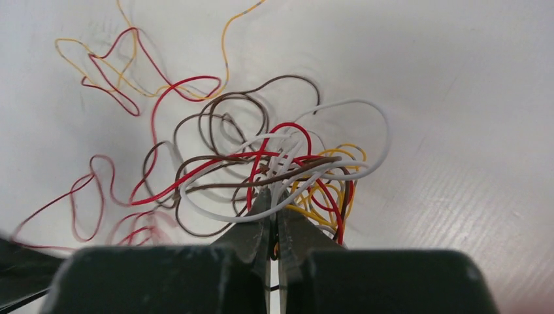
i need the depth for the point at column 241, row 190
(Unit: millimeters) 239 millimeters
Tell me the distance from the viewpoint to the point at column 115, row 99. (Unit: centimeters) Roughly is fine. 30 centimeters
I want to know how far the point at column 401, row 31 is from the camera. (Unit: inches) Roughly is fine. 7 inches
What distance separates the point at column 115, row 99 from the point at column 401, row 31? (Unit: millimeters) 276 millimeters
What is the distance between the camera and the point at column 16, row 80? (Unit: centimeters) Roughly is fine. 37 centimeters
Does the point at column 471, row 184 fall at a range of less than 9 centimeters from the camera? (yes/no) no
